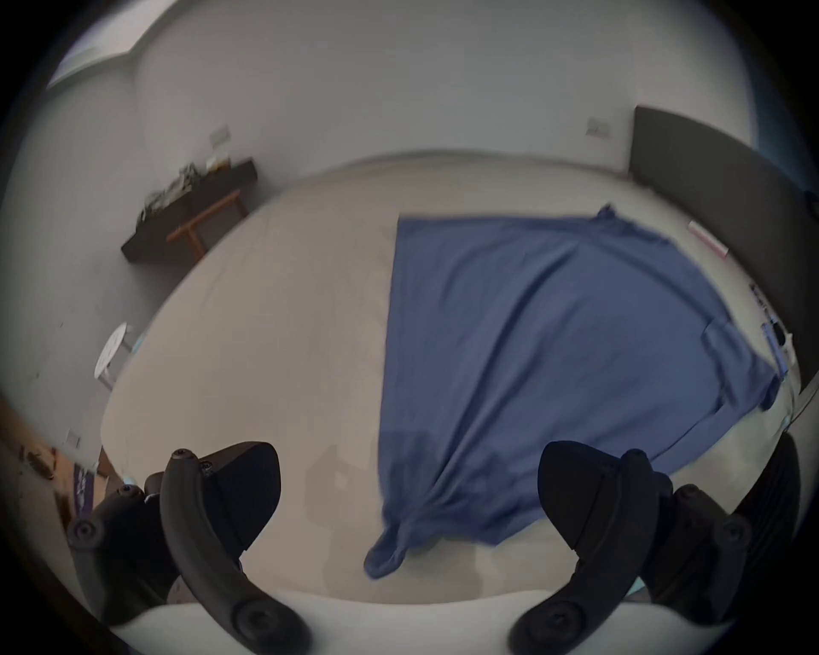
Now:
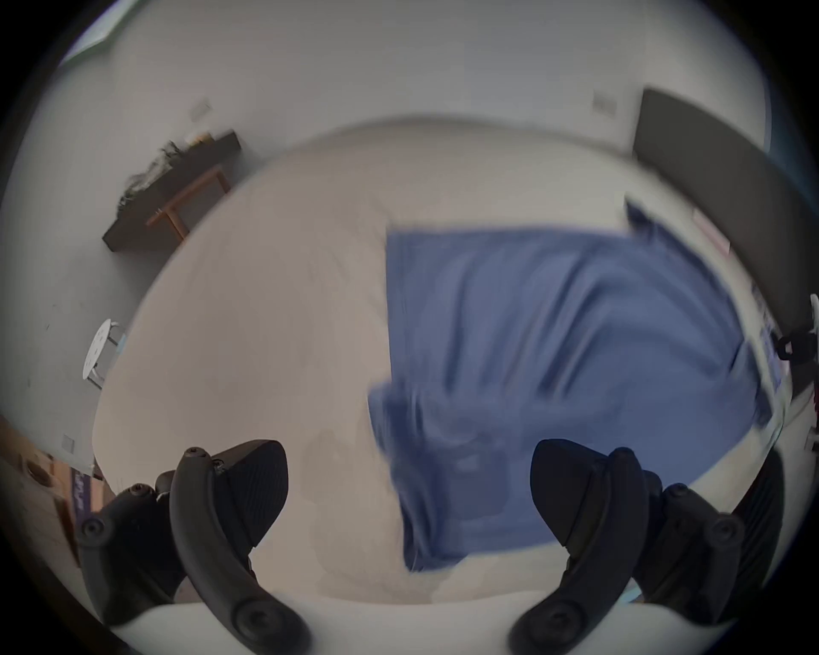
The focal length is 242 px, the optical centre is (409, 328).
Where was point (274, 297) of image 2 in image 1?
[290, 303]
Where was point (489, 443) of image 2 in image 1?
[477, 421]
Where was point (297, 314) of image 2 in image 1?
[310, 317]
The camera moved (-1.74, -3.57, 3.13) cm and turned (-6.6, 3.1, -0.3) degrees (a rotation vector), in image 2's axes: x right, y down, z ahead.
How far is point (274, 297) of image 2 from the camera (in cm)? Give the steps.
In image 1: (290, 303)
Lens distortion: too large to triangulate
Estimated depth: about 29.8 cm
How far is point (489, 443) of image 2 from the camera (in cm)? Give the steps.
In image 1: (477, 421)
Lens distortion: too large to triangulate
Estimated depth: about 17.8 cm
